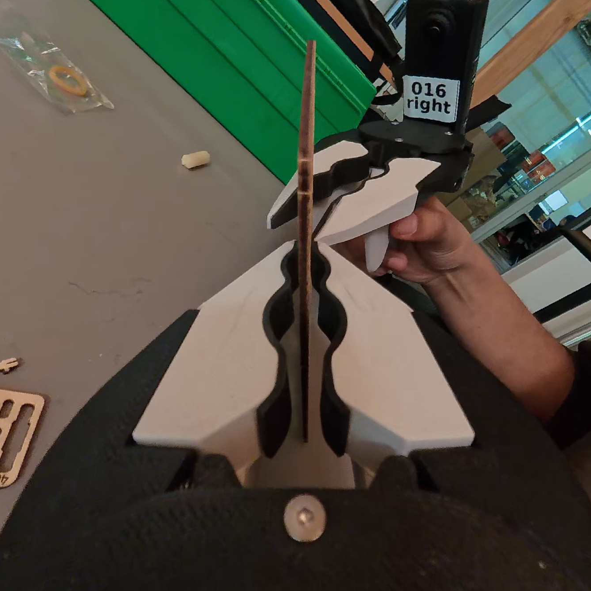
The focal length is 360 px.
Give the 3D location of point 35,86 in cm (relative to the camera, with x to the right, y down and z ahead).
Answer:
(-14.9, -12.1, 20.6)

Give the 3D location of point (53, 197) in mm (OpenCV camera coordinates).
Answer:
(-119, -50, 180)

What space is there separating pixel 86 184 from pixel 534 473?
22.6 cm

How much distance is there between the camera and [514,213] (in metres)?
3.429

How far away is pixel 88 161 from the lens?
207mm

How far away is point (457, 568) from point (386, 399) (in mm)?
29

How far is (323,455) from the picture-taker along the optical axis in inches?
8.03

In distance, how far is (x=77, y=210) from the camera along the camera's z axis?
18.6 cm

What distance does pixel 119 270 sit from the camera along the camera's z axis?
184mm

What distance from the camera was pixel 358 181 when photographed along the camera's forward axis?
218 millimetres

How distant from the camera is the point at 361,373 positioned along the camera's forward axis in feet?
0.255

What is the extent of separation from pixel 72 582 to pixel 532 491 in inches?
2.60

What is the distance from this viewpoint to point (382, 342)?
8.5cm

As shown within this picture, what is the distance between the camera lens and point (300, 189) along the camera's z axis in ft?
0.278

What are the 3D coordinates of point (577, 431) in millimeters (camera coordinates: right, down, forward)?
(258, 122, 322)
